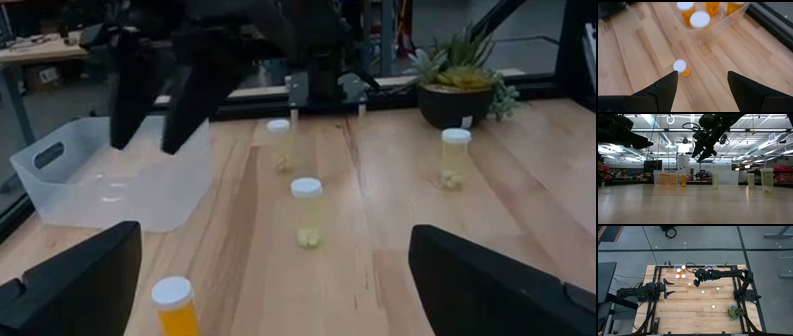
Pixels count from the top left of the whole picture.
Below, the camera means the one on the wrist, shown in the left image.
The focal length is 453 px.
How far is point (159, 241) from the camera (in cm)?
45.4
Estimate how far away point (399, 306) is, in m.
0.34
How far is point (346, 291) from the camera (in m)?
0.36
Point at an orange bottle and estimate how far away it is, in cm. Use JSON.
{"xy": [177, 321], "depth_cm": 29.0}
